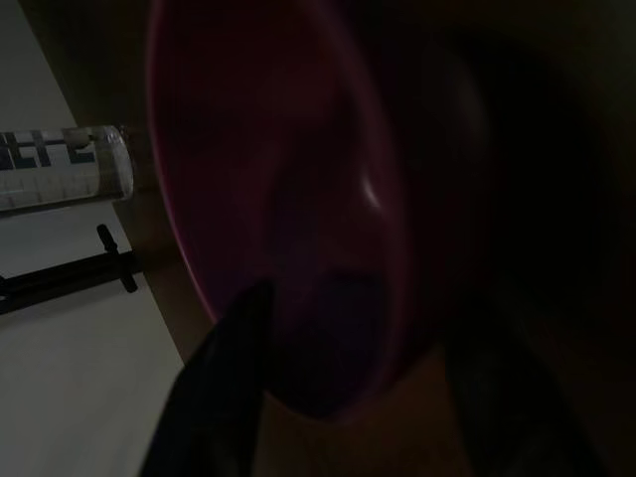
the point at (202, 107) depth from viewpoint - 12.4 cm
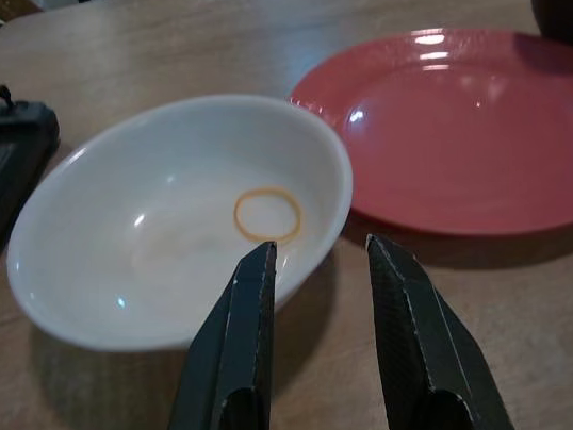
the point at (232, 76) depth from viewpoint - 36.9 cm
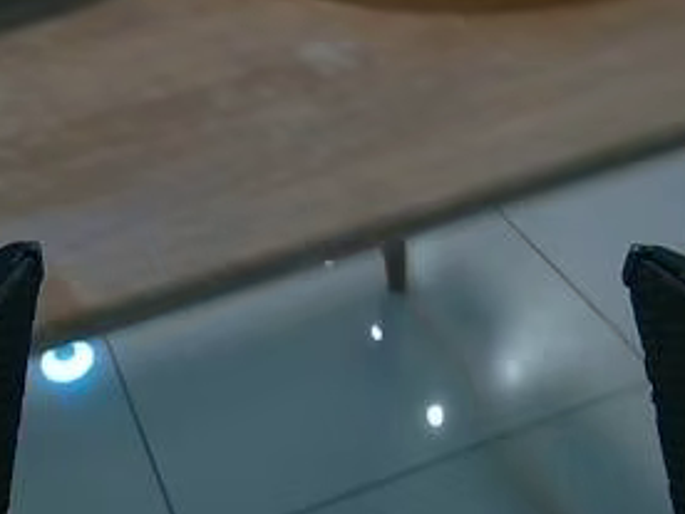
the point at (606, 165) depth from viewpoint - 27.0 cm
